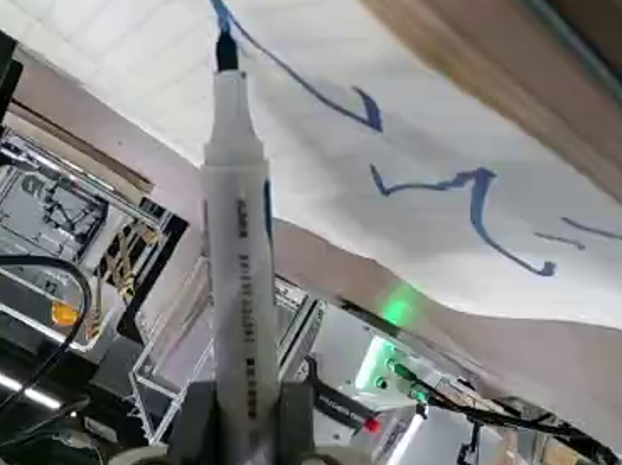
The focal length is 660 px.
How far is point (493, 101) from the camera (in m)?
0.094
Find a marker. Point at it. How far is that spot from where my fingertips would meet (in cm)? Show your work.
Where the fingertips would meet: at (254, 408), depth ≈ 15.6 cm
Marker: at (233, 169), depth ≈ 12.9 cm
Forward = object depth − fingertip depth = 12.9 − 15.6 = -2.7 cm
Right of the fingertips ≈ -0.3 cm
Down from the fingertips ≈ -5.7 cm
Straight-line distance = √(forward² + right² + down²) = √((-2.7)² + (-0.3)² + (-5.7)²) = 6.3 cm
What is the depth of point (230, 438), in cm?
13.8
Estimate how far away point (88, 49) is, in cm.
19.4
